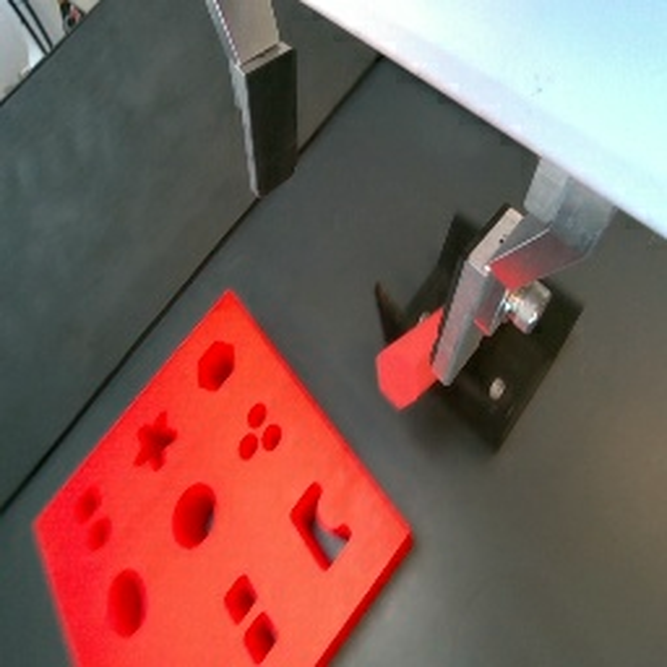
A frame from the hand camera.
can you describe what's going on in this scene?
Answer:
A thick red board with variously shaped holes cut through it lies on a dark grey surface. Next to it, a metal gripper finger is right by a small red piece at a black holder with bolts. A second finger with a dark tip hangs down near the top, and a pale panel covers the upper right corner.
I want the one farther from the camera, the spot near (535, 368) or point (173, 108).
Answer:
Point (173, 108)
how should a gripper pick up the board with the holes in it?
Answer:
pinch it by an outer edge
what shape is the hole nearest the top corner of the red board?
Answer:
a hexagon
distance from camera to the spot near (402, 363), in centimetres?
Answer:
Around 24.8cm
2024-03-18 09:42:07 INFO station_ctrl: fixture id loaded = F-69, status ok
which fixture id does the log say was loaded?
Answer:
the log says fixture id F-69 was loaded.
